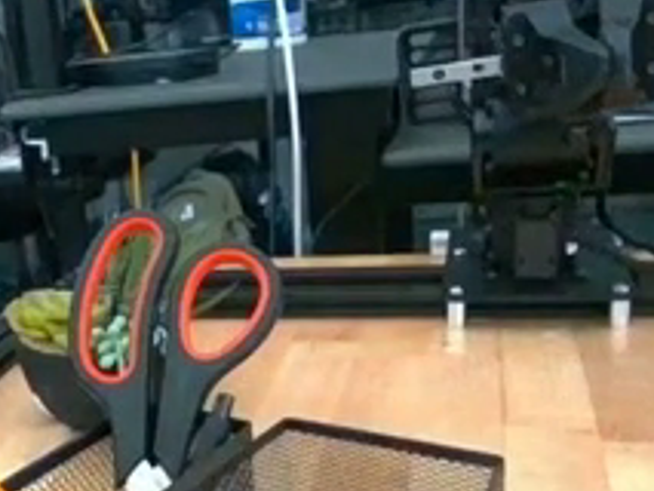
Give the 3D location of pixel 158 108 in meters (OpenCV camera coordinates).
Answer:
(-0.187, -0.149, 1.100)

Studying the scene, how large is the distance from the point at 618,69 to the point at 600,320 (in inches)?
9.10

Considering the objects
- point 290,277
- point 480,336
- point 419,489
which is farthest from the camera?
point 290,277

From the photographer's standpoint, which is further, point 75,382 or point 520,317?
point 520,317

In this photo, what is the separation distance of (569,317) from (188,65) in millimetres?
606

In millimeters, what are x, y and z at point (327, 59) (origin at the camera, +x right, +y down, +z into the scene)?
(-8, -219, 1254)

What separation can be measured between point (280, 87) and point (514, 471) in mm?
642

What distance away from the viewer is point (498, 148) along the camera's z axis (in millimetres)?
719

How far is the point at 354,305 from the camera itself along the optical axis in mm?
771

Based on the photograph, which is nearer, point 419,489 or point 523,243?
point 419,489

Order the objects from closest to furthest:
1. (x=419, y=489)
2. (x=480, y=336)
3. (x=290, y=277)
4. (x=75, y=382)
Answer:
(x=419, y=489), (x=75, y=382), (x=480, y=336), (x=290, y=277)

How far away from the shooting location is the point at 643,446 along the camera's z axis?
21.51 inches

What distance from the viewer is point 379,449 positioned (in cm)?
44.0

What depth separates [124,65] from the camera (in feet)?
3.940

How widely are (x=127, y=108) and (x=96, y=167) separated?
91 millimetres

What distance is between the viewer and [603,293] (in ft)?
2.415

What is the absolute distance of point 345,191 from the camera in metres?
1.105

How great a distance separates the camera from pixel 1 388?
0.645 metres

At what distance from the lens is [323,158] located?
1094 mm

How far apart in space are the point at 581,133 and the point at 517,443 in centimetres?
24.7

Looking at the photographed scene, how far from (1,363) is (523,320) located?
36.8 cm

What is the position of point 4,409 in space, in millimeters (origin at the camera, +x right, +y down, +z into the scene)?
(-207, 104, 611)

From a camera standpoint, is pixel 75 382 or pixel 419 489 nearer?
pixel 419 489
